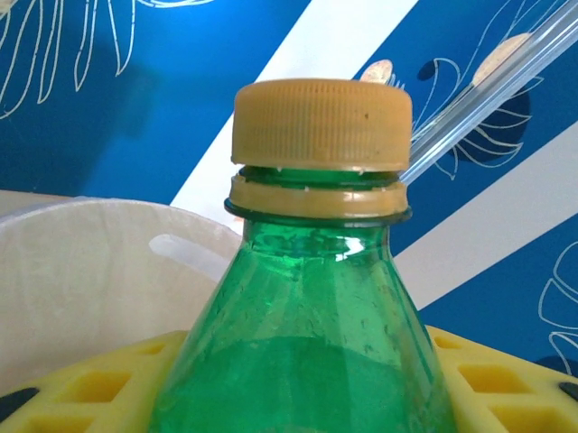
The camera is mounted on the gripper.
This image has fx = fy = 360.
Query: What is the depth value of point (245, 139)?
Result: I'd estimate 7.2 cm.
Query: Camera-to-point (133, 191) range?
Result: Point (133, 191) sits about 46.1 cm away.
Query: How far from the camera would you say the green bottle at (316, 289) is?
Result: 6.4 cm.
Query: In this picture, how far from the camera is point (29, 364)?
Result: It's about 32.3 cm away.
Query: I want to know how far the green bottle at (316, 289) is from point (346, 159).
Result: About 2.4 cm apart.
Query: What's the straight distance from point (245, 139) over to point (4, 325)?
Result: Straight line: 28.8 cm.
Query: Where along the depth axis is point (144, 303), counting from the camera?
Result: I'd estimate 33.6 cm.
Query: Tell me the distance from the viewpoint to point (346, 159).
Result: Depth: 6.5 cm.
